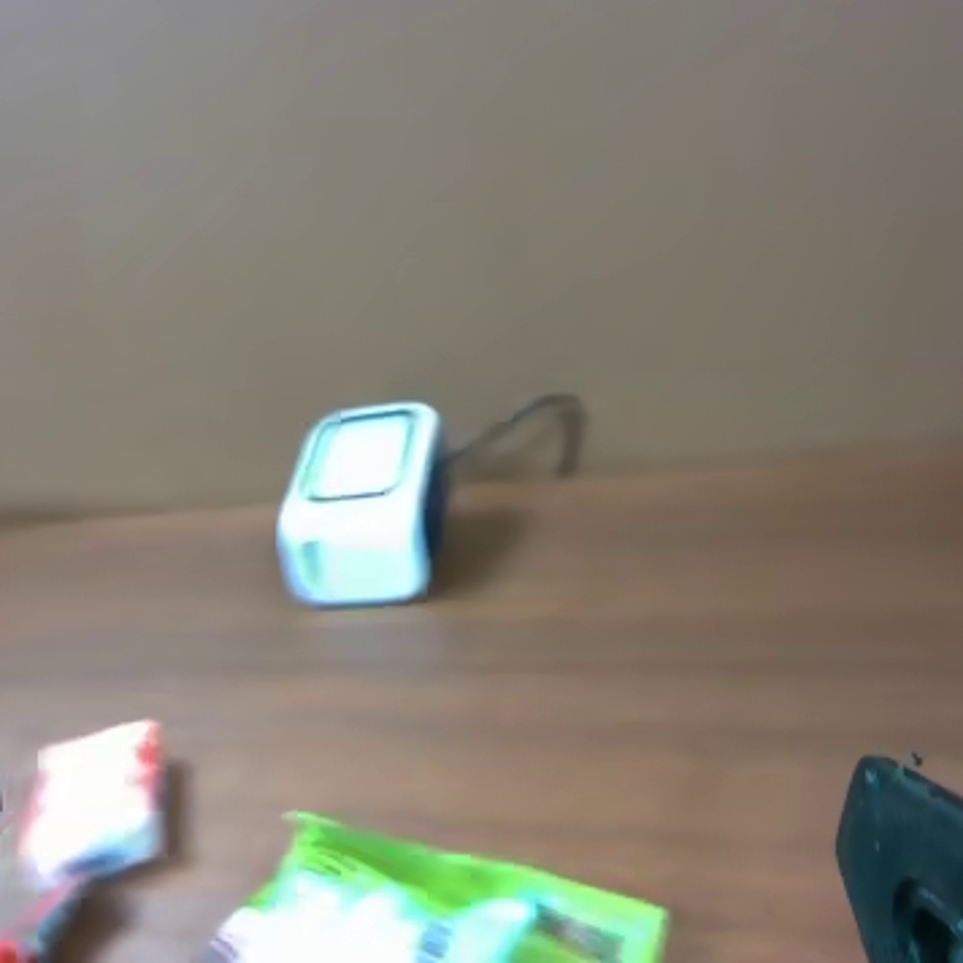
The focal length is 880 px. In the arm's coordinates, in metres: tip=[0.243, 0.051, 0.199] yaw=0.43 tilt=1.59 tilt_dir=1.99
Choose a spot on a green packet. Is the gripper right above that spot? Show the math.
Green packet: at (369, 896)
Spot straight below the gripper: below the image
Offset right in the image ~ -0.053 m
Offset up in the image ~ 0.127 m
Image right, in the arm's axes = (cos(yaw), sin(yaw)) = (cos(0.43), sin(0.43)) = (0.909, 0.417)
Image up, in the arm's axes = (-sin(yaw), cos(yaw)) = (-0.417, 0.909)
Move = offset right * image right + offset up * image up = -0.053 * (0.909, 0.417) + 0.127 * (-0.417, 0.909) = (-0.101, 0.093) m
Goal = tip + move = (0.243, 0.051) + (-0.101, 0.093) = (0.142, 0.144) m
Distance to move = sqrt((-0.101)**2 + 0.093**2) = 0.137 m
Lined up (within 0.02 m)? 0.137 >= 0.02, so no
